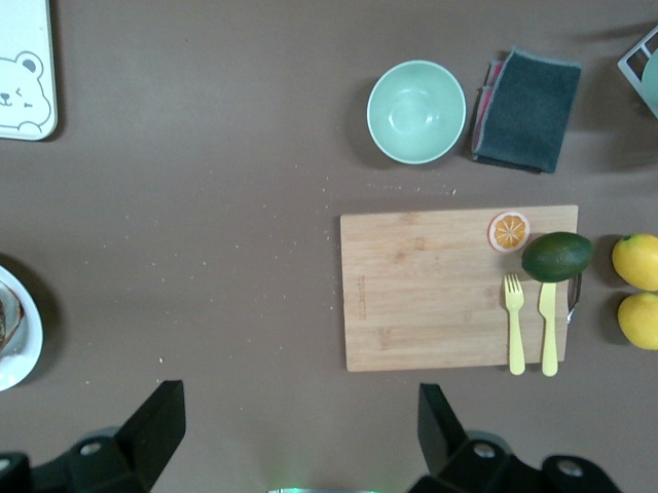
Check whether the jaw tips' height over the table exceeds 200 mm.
Yes
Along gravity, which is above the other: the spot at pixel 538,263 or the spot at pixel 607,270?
The spot at pixel 538,263
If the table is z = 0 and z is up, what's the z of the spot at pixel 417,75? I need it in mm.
33 mm
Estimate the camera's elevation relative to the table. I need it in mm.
555 mm
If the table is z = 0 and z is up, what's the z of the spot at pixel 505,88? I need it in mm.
19 mm
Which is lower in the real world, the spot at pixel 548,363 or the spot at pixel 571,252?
The spot at pixel 548,363
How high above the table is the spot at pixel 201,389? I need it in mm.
0 mm
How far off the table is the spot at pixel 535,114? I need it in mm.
20 mm
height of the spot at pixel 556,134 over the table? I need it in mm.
20 mm
